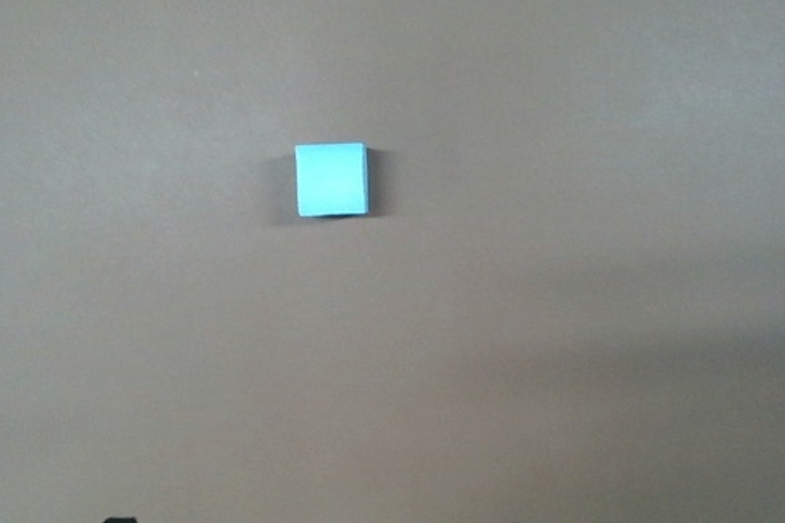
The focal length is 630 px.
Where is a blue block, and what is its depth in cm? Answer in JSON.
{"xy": [331, 170], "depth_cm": 54.4}
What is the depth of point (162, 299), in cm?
63.3
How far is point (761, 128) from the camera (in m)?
0.58
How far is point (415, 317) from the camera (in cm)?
62.4
